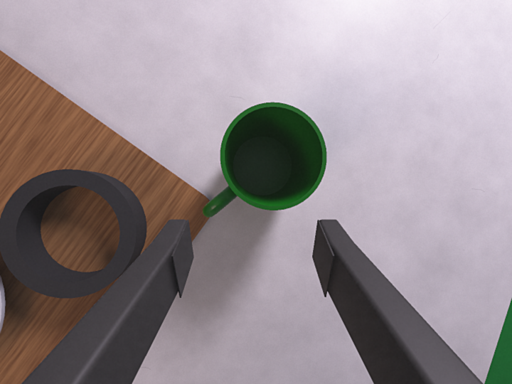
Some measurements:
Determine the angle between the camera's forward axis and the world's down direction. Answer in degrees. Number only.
5
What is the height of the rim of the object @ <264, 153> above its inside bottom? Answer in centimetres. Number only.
6.4
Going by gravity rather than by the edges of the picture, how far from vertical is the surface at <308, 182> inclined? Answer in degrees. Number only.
2
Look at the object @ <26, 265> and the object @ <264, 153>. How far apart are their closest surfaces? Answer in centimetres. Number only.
5.7
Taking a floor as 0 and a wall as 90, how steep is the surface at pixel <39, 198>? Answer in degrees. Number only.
89
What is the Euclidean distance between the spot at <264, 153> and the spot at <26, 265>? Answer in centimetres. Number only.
21.0
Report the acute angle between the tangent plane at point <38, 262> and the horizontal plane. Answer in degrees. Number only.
90
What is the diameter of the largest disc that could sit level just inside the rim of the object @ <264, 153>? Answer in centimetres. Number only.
6.6
